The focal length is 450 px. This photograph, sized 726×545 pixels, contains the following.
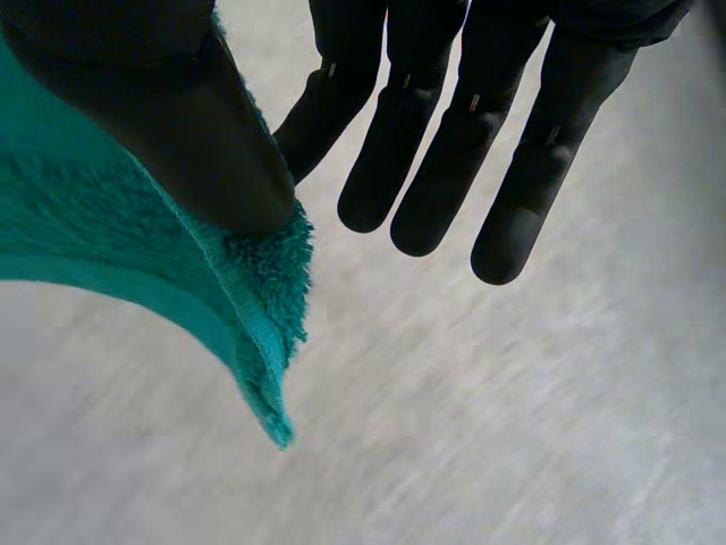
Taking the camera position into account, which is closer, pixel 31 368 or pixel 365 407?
pixel 31 368

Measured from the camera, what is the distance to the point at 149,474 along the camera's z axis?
47.7 centimetres

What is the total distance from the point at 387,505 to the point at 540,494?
1.020 feet

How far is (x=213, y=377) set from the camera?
1.667ft

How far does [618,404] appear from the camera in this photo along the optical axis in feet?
2.798

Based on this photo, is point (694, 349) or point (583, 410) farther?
point (694, 349)

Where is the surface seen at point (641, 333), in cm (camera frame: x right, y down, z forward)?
(56.2, 12.8, 88.2)

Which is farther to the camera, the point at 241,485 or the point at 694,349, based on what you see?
the point at 694,349

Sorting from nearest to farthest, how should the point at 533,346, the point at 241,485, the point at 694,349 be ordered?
the point at 241,485 → the point at 533,346 → the point at 694,349

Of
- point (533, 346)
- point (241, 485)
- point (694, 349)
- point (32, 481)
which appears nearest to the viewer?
point (32, 481)

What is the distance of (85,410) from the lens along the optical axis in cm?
45.0

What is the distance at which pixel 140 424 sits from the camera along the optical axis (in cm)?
47.3

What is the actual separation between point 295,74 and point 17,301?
15.46 inches

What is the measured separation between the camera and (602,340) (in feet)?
2.721

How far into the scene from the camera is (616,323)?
2.779 ft

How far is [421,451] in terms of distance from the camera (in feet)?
2.136

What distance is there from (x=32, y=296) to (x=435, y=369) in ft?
1.651

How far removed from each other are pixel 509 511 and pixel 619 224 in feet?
1.822

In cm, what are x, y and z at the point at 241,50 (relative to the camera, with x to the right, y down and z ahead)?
(-13.9, -25.8, 52.5)

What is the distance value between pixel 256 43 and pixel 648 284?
0.844 meters

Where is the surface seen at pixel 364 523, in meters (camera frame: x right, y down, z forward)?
(0.008, 0.348, 0.607)

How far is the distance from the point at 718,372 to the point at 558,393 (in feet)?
1.797

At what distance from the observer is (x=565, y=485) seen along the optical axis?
0.790 meters
